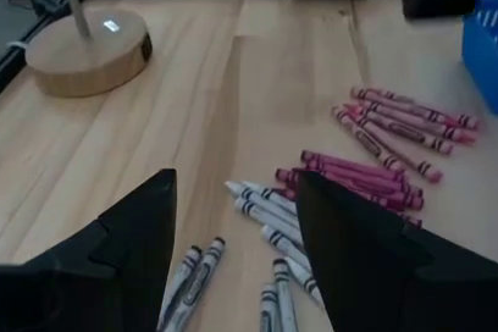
Starting above the silvery-grey crayon at (189, 300), does the gripper need to move left in the image to reach the grey crayon at (270, 310)?
1. no 2. yes
=> 1.
With a horizontal ruler's zero at the left edge of the photo, which has the smaller reading, the silvery-grey crayon at (189, 300) or the grey crayon at (270, 310)?
1. the silvery-grey crayon 2. the grey crayon
=> 1.
